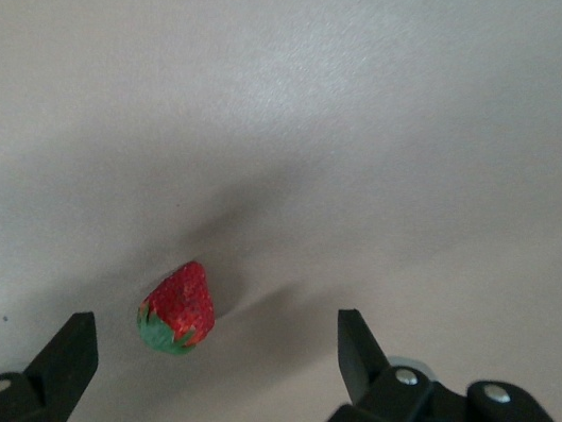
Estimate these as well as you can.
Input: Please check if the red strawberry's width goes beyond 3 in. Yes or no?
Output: No.
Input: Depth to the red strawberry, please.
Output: 6.6 in from the camera.
